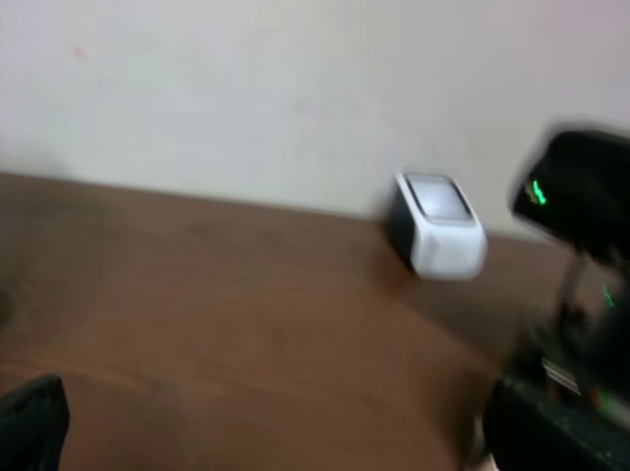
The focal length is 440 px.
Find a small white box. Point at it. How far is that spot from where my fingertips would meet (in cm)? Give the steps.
Where the fingertips would meet: pixel (269, 400), depth ~ 9.5 cm
Small white box: pixel (436, 234), depth ~ 49.7 cm
Ahead = object depth - fingertip depth = 49.7 - 9.5 = 40.2 cm
Right of the fingertips ~ 18.5 cm
Down from the fingertips ~ -4.5 cm
Straight-line distance = sqrt(ahead**2 + right**2 + down**2) = sqrt(40.2**2 + 18.5**2 + (-4.5)**2) = 44.5 cm
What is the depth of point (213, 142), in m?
0.594
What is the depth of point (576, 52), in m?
0.549
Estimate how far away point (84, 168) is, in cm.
60.6
